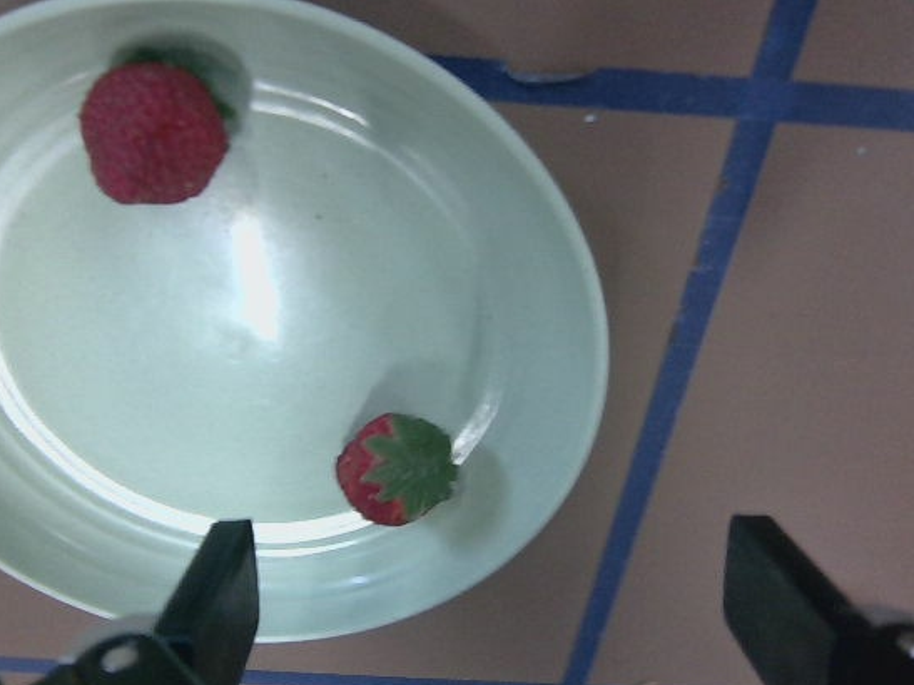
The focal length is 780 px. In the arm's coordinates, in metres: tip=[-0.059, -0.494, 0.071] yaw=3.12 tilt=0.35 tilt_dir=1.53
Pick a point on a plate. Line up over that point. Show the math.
Plate: at (221, 329)
Where the gripper would land: (479, 357)
Offset right in the image ≈ -0.071 m
Offset up in the image ≈ 0.009 m
Image right, in the arm's axes = (cos(yaw), sin(yaw)) = (cos(3.12), sin(3.12)) = (-1.000, 0.022)
Image up, in the arm's axes = (-sin(yaw), cos(yaw)) = (-0.022, -1.000)
Move = offset right × image right + offset up × image up = -0.071 × (-1.000, 0.022) + 0.009 × (-0.022, -1.000) = (0.071, -0.011) m
Target = tip + move = (-0.059, -0.494) + (0.071, -0.011) = (0.012, -0.505) m
Distance to move = √(0.071² + (-0.011)²) = 0.072 m
Lined up already (within 0.02 m)? 0.072 ≥ 0.02, so no
